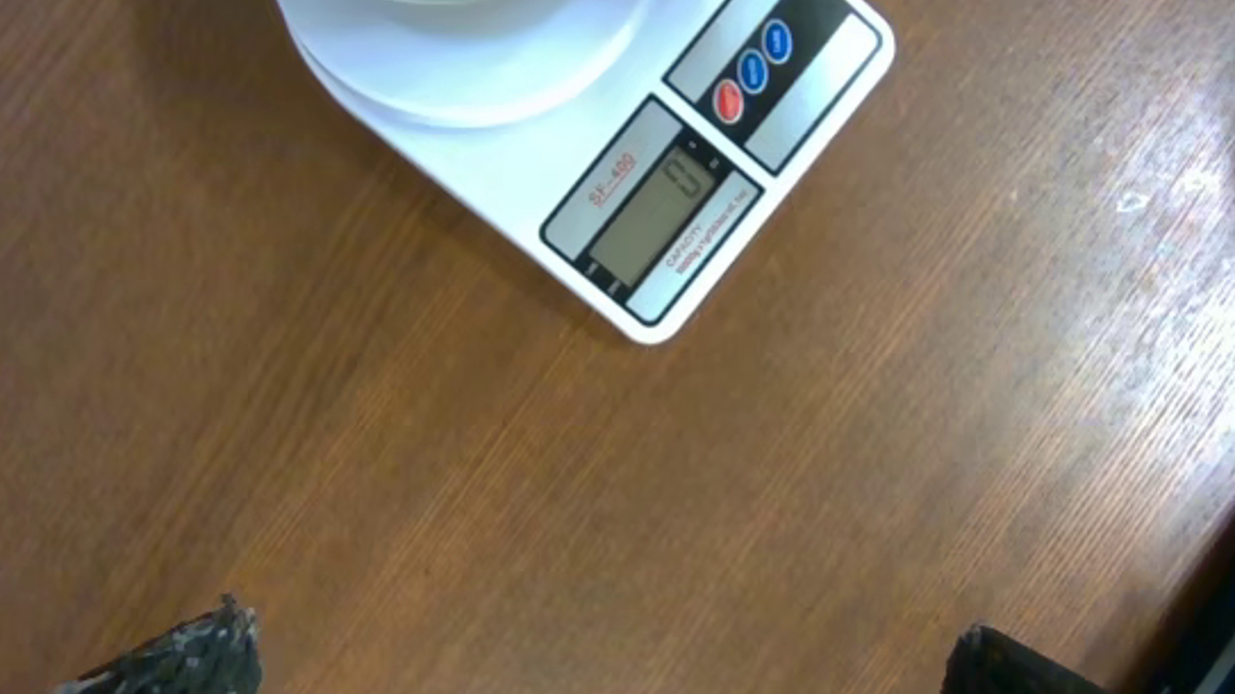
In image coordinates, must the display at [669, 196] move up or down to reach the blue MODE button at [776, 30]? Up.
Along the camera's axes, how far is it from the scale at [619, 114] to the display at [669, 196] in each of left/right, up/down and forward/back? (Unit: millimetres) Right by 19 millimeters, down by 30 millimeters, forward by 3 millimeters.
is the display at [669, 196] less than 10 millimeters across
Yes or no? No.
